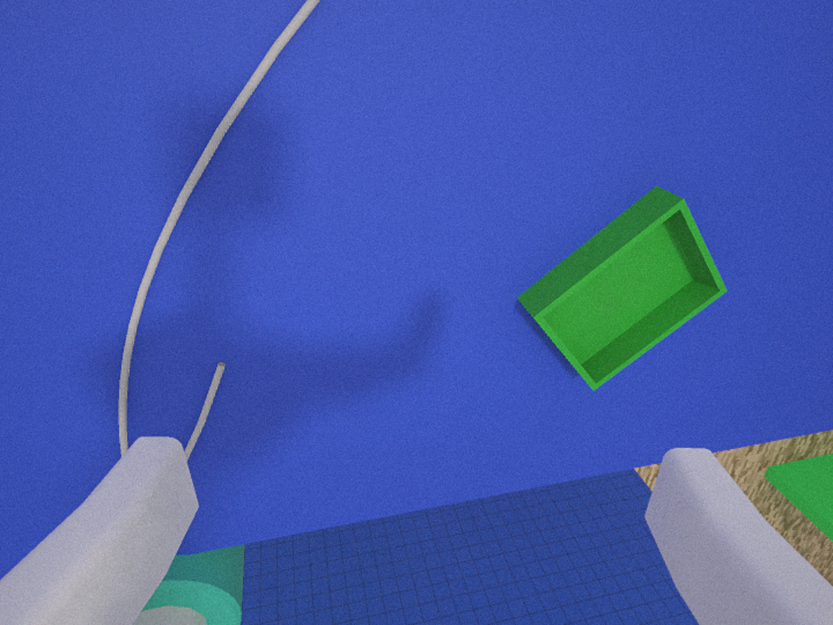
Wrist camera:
What forward advance puts the fingertips level with the point at <208, 350> in centimeters? No need to be exact. Just the number.
=> 13
Required end-effector translation to the point at <184, 541> in centimeters? No need to be exact. Just the number. Count right and up and forward as positive.
=> -15, -19, 13
Should the TCP slide left or right to align with the point at <208, 350>?
=> left
which direction should the robot hand go, and how much, to face the point at <96, 104> straight on
Answer in centimeters. No need to be exact. Just the number. Positive means right and up.
=> -12, 6
Do I correct left or right to get aligned with the tray at <626, 287>?
=> right
Quick check: fingertips to the tray at <626, 287>, along the approach axis, how far in centimeters? No need to be exact. Just the number.
=> 19
How far is the point at <96, 104> beyond where the jaws currently end, along the gripper axis in centimeters? No need to be exact. Just the number.
=> 13
